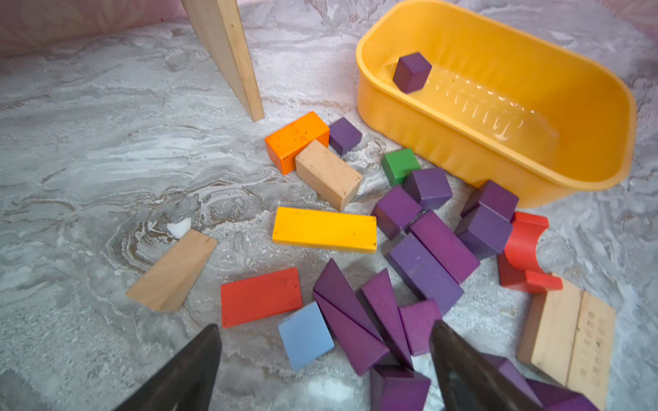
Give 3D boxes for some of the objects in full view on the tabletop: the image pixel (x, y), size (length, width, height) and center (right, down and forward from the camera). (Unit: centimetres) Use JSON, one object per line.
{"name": "natural wooden block", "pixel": [165, 287], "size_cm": [5.9, 3.1, 2.6], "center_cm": [-12.0, 4.7, 18.6]}
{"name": "orange block", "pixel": [282, 146], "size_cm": [6.1, 3.4, 3.0], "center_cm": [-3.1, -5.5, 23.5]}

